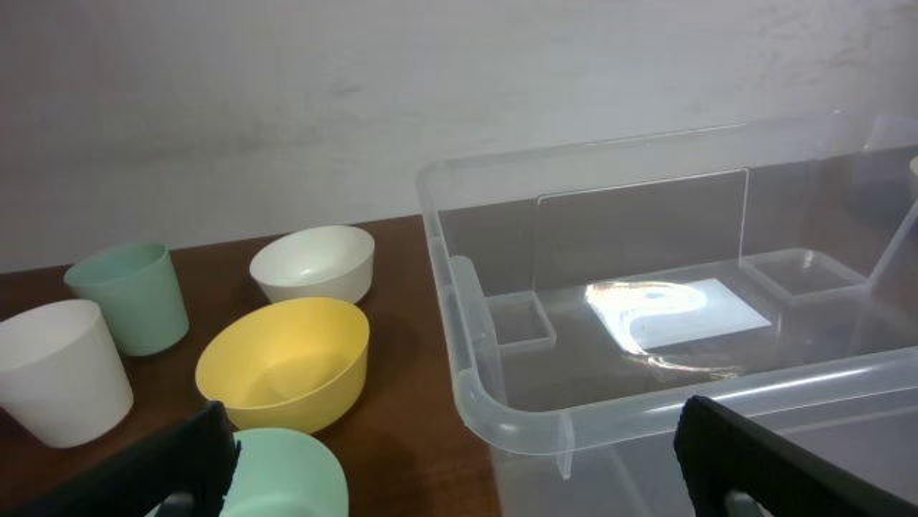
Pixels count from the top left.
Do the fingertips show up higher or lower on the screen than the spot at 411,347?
lower

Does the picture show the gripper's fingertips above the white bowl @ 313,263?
no

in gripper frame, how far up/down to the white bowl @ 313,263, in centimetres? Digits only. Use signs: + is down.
15.1

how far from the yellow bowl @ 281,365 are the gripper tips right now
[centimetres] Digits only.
31.6

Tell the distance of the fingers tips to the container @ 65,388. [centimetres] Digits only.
33.6

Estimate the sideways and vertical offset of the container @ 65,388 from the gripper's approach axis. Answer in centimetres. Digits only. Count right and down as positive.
(-26.0, 13.7)

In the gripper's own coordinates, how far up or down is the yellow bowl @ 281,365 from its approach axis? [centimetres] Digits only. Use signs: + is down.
16.8

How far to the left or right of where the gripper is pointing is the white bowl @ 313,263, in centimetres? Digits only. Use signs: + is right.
-15.8

